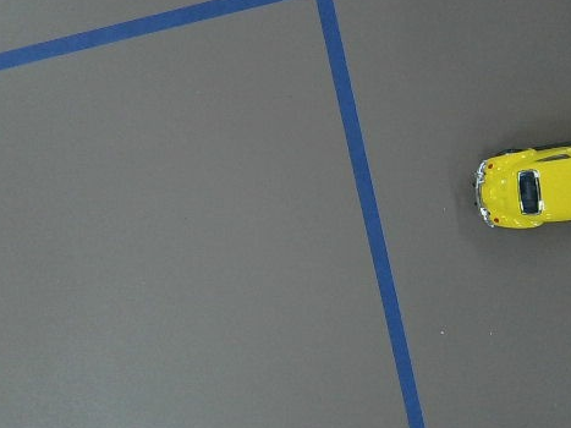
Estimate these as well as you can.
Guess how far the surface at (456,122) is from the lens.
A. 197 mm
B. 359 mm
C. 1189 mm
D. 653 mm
B

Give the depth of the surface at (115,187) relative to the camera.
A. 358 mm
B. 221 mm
A

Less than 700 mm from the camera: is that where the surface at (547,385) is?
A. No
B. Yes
B

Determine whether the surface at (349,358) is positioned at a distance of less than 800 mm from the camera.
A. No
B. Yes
B

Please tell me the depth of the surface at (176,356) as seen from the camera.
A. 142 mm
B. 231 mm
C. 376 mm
C

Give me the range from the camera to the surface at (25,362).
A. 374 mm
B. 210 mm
A

